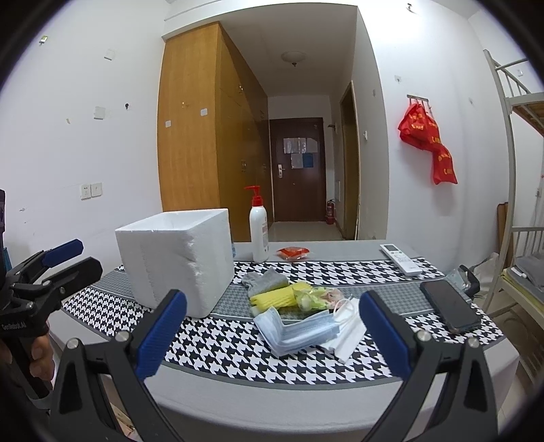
Which is at a greater distance from the camera, the spot at (145, 180) or the spot at (338, 197)?
The spot at (338, 197).
Under 0.5 metres from the camera, the spot at (120, 115)?
Nope.
Could you estimate how far the spot at (333, 98) is from the camera (m)?
3.0 metres.
Now find how far the spot at (333, 98) is from the spot at (164, 390). Measure in m.
4.0 metres.
Am I right that the spot at (231, 393) is closer to the camera than the spot at (353, 81), or not?
Yep.
